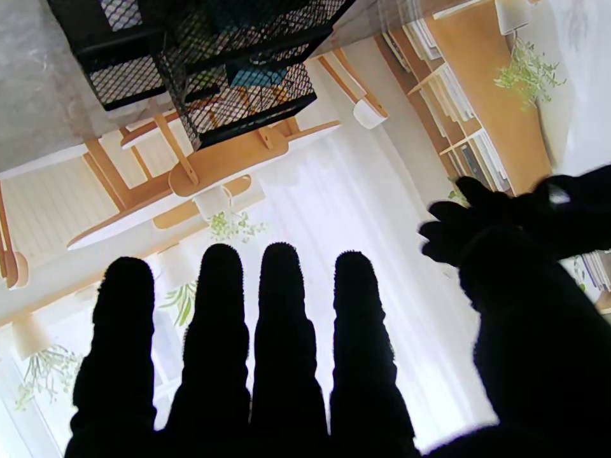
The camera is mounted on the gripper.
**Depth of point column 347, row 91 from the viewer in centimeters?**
55.6

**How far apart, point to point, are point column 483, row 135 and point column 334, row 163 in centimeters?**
27.9

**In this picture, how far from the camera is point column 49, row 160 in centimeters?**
44.0

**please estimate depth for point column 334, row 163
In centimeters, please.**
52.7

